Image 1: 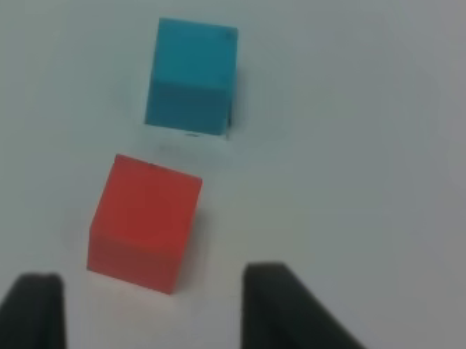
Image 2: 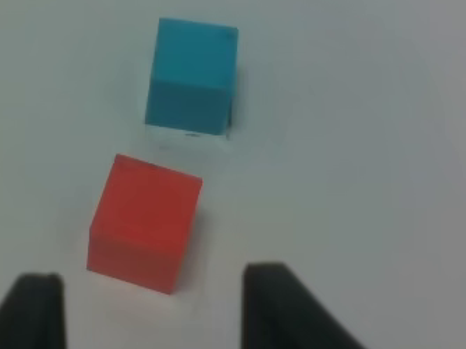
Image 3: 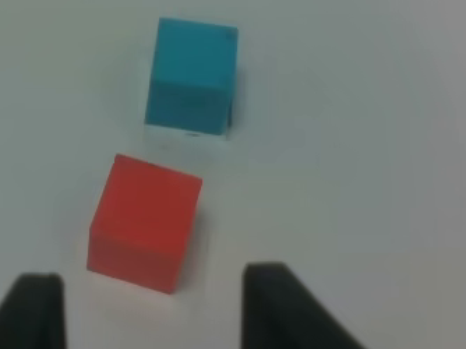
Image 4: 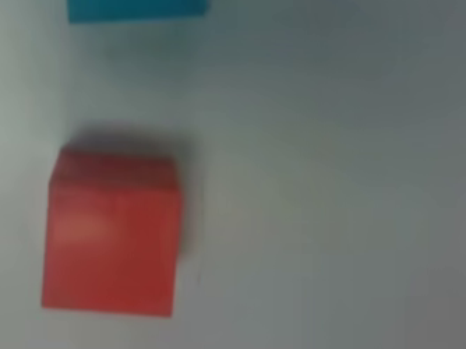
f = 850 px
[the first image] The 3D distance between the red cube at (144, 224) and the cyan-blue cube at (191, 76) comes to 8.3cm.
